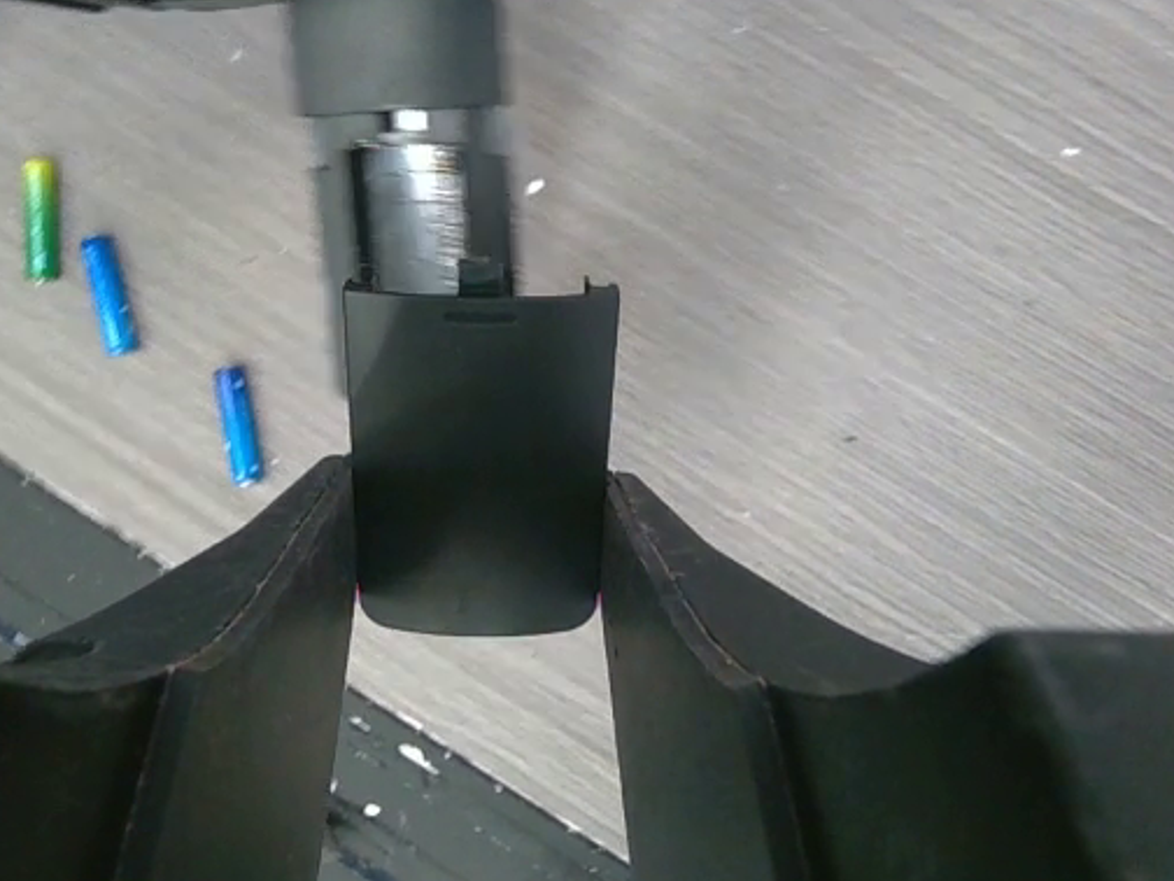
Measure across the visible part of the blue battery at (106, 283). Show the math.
Physical size ~ 4.3 cm
Endpoints: (95, 235), (124, 353)
Size in pixels = sqrt((124 - 95)**2 + (353 - 235)**2) = 122 px
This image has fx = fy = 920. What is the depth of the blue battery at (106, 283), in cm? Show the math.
Distance = focal length * physical size / size in pixels = 920 * 4.3 / 122 = 32.4 cm
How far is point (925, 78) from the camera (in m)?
0.292
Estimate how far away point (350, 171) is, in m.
0.162
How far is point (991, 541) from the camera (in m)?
0.307
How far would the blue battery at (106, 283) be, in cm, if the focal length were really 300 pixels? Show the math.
Distance = focal length * physical size / size in pixels = 300 * 4.3 / 122 = 10.6 cm
